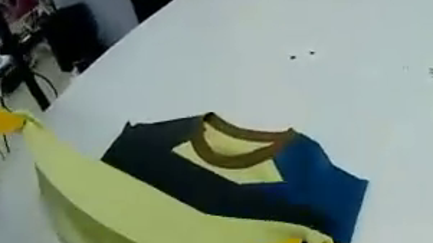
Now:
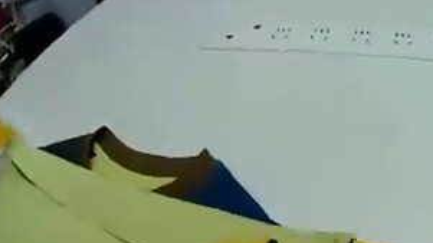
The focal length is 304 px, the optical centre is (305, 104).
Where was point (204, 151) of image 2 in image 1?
[290, 129]
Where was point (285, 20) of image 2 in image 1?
[330, 50]
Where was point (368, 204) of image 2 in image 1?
[381, 160]
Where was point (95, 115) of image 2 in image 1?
[196, 104]
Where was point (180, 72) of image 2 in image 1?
[260, 80]
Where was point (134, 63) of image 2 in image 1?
[219, 69]
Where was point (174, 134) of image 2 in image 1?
[266, 119]
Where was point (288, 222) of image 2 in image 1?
[340, 166]
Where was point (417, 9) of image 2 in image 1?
[419, 49]
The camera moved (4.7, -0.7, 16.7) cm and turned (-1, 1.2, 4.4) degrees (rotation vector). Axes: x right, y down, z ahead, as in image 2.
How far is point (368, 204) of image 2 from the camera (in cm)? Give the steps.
Same point in image 1: (381, 160)
Lens distortion: too large to triangulate
Depth by eye ~ 16.5 cm
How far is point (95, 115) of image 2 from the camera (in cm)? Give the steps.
Same point in image 1: (196, 104)
Lens distortion: too large to triangulate
Depth by eye ~ 26.0 cm
